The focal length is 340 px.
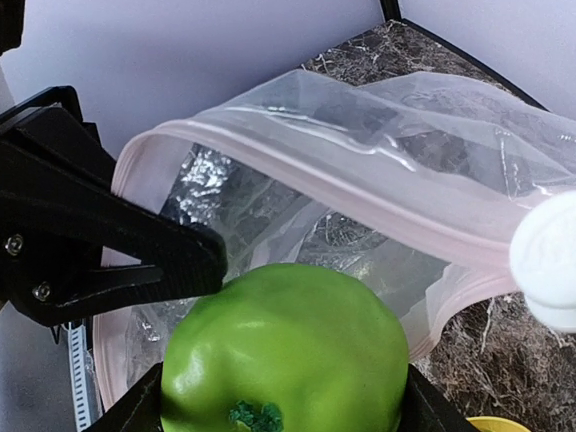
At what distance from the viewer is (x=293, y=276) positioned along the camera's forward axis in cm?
8.9

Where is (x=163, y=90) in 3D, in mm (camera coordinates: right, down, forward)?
(-247, -249, 620)

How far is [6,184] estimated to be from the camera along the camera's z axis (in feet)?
0.223

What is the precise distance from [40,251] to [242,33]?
62.5cm

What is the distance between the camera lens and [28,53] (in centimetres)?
45.0

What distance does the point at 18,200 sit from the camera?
68mm

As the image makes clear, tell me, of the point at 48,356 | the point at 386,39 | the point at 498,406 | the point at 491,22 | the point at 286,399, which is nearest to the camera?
the point at 286,399

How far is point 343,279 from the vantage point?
0.300 ft

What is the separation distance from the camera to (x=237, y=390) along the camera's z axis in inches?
2.80

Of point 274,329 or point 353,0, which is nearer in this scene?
point 274,329

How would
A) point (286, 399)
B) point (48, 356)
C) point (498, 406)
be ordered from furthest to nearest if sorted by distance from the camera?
point (48, 356) → point (498, 406) → point (286, 399)

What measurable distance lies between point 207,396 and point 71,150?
0.077 meters

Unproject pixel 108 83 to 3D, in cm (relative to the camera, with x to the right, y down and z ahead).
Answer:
(-34.4, -25.4, 56.2)

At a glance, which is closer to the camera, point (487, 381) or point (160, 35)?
point (487, 381)

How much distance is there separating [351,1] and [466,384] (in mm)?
706

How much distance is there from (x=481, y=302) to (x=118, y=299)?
0.338 m

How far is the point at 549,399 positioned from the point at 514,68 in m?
0.461

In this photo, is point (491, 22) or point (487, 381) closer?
point (487, 381)

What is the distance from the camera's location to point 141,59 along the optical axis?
1.826 ft

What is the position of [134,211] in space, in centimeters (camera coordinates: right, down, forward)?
(-3.8, -0.1, 7.9)

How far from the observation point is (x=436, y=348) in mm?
304

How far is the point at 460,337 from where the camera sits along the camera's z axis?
0.985 feet

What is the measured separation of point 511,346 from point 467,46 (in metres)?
0.497
